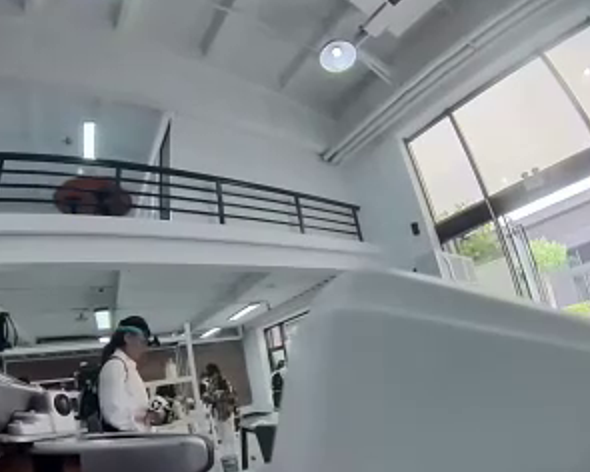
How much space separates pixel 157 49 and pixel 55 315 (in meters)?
3.87

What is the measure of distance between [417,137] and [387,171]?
29.24 inches

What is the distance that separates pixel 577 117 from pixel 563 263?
170.6cm

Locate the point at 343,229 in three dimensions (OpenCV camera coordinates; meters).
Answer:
(0.708, -0.115, 4.492)

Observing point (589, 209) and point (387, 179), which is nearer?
point (589, 209)

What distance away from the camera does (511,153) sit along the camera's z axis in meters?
3.29

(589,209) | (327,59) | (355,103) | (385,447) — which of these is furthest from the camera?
(355,103)

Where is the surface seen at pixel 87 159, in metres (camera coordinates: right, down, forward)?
(-2.124, -0.862, 2.866)

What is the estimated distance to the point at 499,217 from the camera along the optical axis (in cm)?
333.4

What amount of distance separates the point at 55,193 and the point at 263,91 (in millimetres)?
3184

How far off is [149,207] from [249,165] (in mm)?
1447

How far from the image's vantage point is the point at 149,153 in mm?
4878

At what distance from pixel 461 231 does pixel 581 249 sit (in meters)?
1.50

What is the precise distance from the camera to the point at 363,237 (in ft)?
15.32

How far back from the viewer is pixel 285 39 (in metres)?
4.03

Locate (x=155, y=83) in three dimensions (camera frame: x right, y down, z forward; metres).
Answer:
(-1.805, -2.032, 3.732)

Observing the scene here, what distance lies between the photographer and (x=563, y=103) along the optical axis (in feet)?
9.03

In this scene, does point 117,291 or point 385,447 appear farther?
point 117,291

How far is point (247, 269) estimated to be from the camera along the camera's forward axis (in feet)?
10.71

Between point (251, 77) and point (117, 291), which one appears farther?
point (251, 77)

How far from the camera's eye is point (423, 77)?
372.2cm

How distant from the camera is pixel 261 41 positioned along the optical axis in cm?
402.7

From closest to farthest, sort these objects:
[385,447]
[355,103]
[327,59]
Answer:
[385,447] → [327,59] → [355,103]
